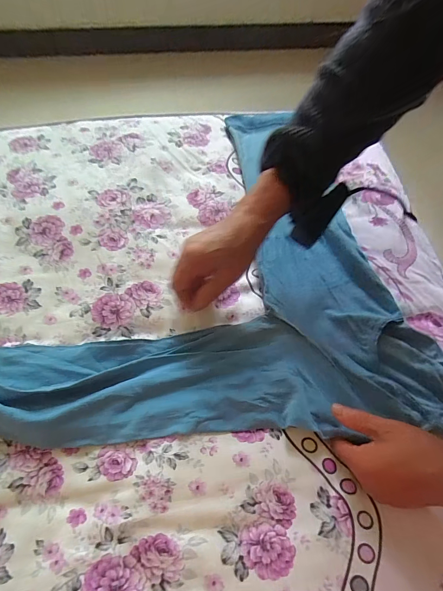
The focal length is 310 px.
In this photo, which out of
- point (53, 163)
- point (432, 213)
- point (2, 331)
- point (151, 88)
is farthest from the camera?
point (151, 88)

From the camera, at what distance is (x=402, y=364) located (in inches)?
14.87

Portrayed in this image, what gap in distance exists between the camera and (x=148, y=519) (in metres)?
0.255

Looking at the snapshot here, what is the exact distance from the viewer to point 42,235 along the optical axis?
0.429 metres

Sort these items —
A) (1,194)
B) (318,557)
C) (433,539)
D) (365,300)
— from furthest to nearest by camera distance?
(1,194) > (365,300) > (433,539) > (318,557)

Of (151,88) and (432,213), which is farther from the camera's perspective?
(151,88)

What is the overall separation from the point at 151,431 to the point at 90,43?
250.7 centimetres

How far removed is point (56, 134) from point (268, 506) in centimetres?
65.3

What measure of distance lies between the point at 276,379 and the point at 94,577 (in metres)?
0.261

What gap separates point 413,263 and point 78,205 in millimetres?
475

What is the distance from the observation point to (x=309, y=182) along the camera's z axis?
1.146 feet

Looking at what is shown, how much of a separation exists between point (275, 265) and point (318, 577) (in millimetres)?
346

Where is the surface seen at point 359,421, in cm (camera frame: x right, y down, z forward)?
(13.1, 12.5, 29.8)

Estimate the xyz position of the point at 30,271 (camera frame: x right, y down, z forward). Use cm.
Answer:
(-25.8, -2.8, 39.9)

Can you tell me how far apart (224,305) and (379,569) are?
0.314 meters

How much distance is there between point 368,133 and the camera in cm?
35.7

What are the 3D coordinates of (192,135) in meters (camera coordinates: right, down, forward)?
(-0.056, -0.259, 0.585)

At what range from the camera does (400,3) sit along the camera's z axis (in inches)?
12.31

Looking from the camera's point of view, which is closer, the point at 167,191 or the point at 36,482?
the point at 36,482

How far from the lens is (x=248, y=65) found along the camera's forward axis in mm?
2360

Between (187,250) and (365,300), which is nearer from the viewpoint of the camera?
(187,250)

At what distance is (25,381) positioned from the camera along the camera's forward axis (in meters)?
0.315

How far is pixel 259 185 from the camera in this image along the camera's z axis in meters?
0.344
